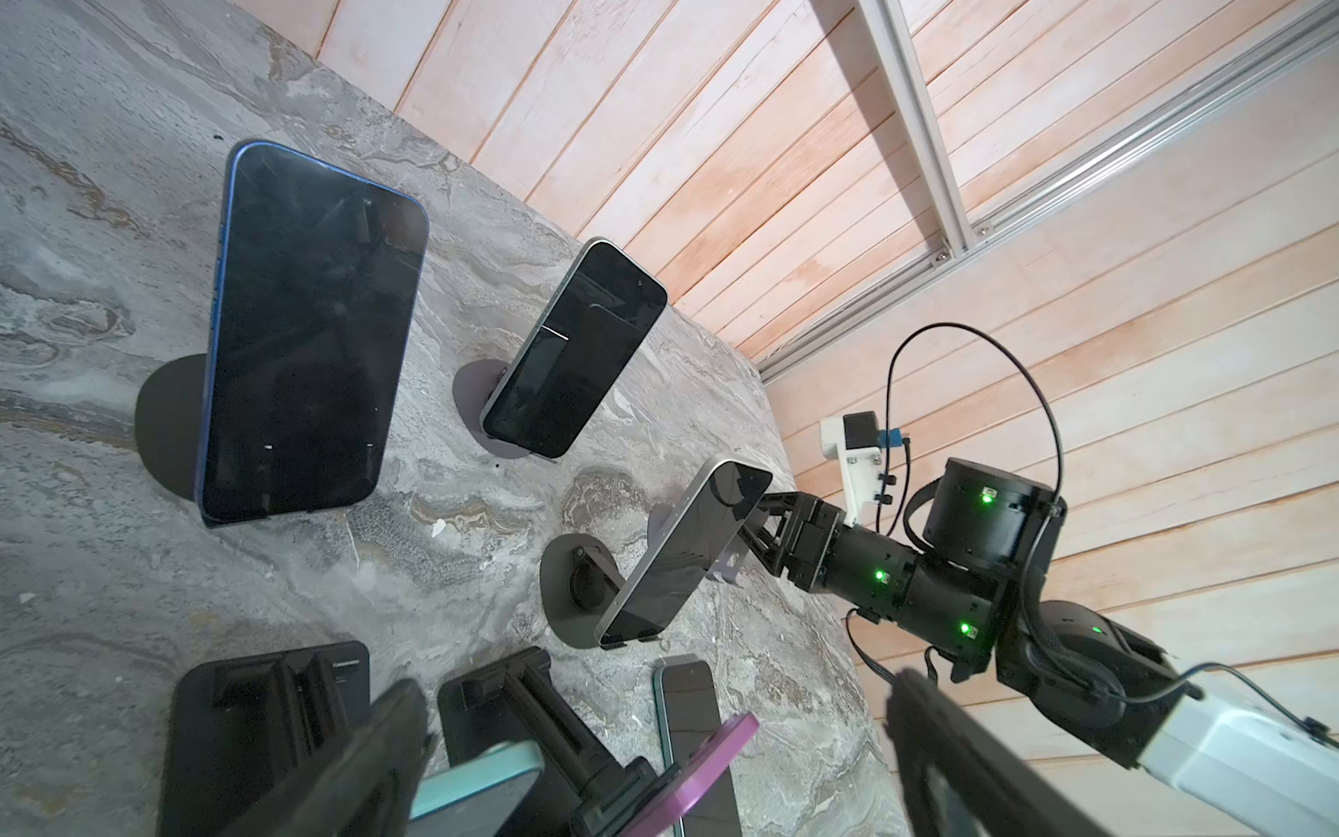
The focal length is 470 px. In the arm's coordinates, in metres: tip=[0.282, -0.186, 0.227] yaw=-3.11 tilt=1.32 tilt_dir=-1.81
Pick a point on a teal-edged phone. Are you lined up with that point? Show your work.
Teal-edged phone: pixel (467, 800)
Spot straight below the gripper: (489, 742)
Error right in the image ~ -0.003 m
Error up in the image ~ -0.012 m
Image right, in the arm's axes = (cos(yaw), sin(yaw)) = (cos(-3.11), sin(-3.11)) = (-1.000, -0.032)
Image up, in the arm's axes = (-sin(yaw), cos(yaw)) = (0.032, -1.000)
Move = error right * image right + error up * image up = -0.003 * (-1.000, -0.032) + (-0.012) * (0.032, -1.000) = (0.003, 0.012) m
New position = tip + move = (0.282, -0.186) + (0.003, 0.012) = (0.285, -0.174) m
Distance to move = sqrt(0.003**2 + 0.012**2) = 0.012 m
Lined up (within 0.02 m)? 0.012 < 0.02, so yes
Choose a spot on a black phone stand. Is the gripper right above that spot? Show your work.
Black phone stand: pixel (499, 704)
Spot straight below the gripper: (489, 742)
Error right in the image ~ 0.072 m
Error up in the image ~ 0.043 m
Image right, in the arm's axes = (cos(yaw), sin(yaw)) = (cos(-3.11), sin(-3.11)) = (-1.000, -0.032)
Image up, in the arm's axes = (-sin(yaw), cos(yaw)) = (0.032, -1.000)
Move = error right * image right + error up * image up = 0.072 * (-1.000, -0.032) + 0.043 * (0.032, -1.000) = (-0.071, -0.045) m
New position = tip + move = (0.282, -0.186) + (-0.071, -0.045) = (0.211, -0.231) m
Distance to move = sqrt((-0.071)**2 + (-0.045)**2) = 0.084 m
Lined up (within 0.02 m)? 0.084 >= 0.02, so no
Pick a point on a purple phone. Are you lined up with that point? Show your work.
Purple phone: pixel (718, 751)
Spot straight below the gripper: (489, 742)
Error right in the image ~ 0.101 m
Error up in the image ~ 0.010 m
Image right, in the arm's axes = (cos(yaw), sin(yaw)) = (cos(-3.11), sin(-3.11)) = (-1.000, -0.032)
Image up, in the arm's axes = (-sin(yaw), cos(yaw)) = (0.032, -1.000)
Move = error right * image right + error up * image up = 0.101 * (-1.000, -0.032) + 0.010 * (0.032, -1.000) = (-0.101, -0.013) m
New position = tip + move = (0.282, -0.186) + (-0.101, -0.013) = (0.181, -0.199) m
Distance to move = sqrt((-0.101)**2 + (-0.013)**2) = 0.102 m
Lined up (within 0.02 m)? 0.102 >= 0.02, so no
